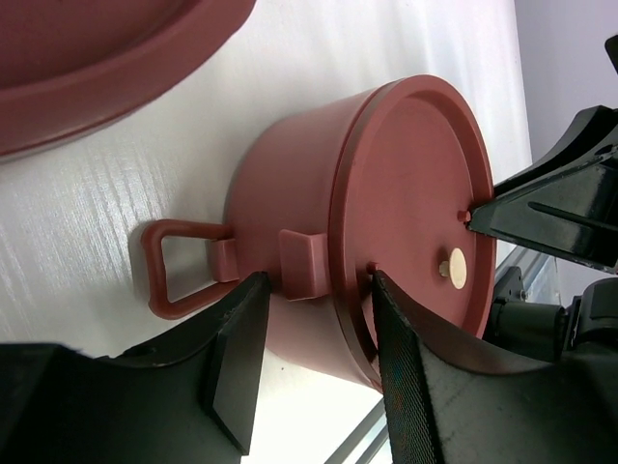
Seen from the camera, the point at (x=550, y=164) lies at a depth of 0.24 m.
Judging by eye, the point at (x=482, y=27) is 0.41 m from the camera.
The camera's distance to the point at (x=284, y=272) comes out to 0.13 m.
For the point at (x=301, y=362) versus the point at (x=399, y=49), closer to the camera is the point at (x=301, y=362).
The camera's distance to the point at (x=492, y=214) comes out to 0.22 m.
